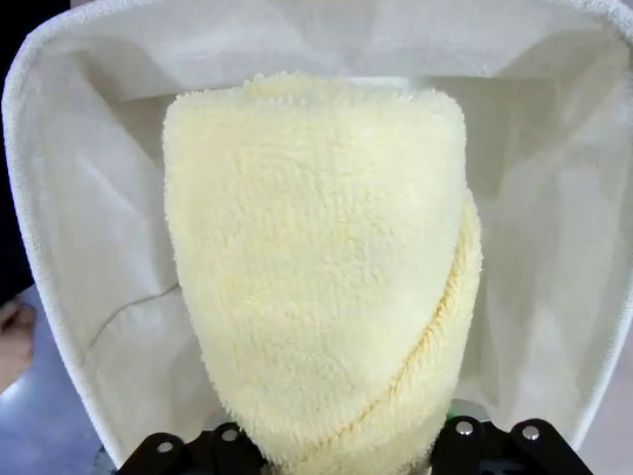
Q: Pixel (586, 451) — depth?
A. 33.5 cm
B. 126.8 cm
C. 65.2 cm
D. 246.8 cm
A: A
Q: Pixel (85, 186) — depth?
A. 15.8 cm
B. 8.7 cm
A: A
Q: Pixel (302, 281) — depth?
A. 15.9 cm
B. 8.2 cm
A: B
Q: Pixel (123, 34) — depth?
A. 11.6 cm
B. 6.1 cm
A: A
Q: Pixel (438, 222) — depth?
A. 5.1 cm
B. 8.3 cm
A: B
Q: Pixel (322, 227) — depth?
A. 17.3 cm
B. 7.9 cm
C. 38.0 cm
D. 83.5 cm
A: B
